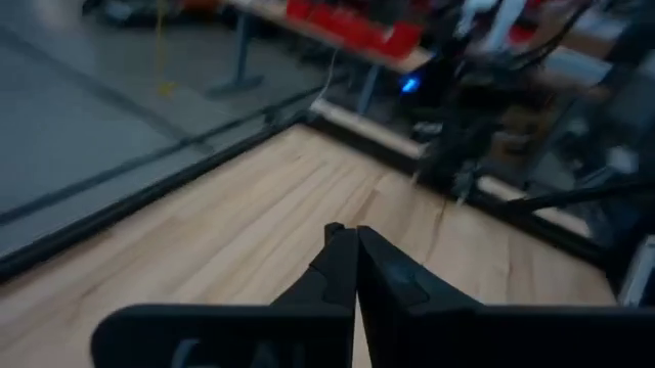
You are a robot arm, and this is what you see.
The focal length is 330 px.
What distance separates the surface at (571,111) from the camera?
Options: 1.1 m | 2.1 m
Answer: 2.1 m
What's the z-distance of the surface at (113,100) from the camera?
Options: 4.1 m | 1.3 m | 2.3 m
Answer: 2.3 m
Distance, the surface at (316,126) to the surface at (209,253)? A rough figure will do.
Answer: 0.5 m
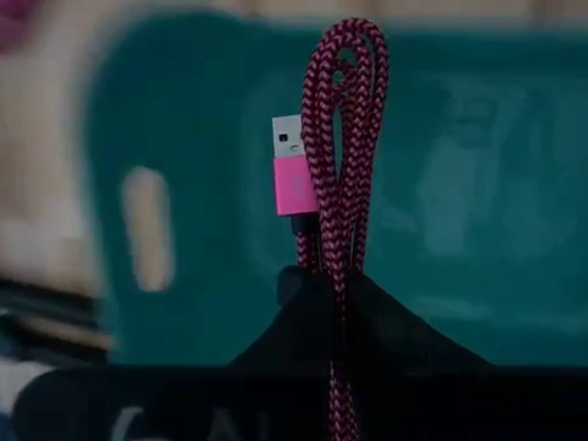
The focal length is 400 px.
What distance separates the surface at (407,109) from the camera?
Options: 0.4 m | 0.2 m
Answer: 0.2 m
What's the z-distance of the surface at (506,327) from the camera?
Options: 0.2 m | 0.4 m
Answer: 0.2 m
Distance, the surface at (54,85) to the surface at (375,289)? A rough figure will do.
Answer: 0.3 m
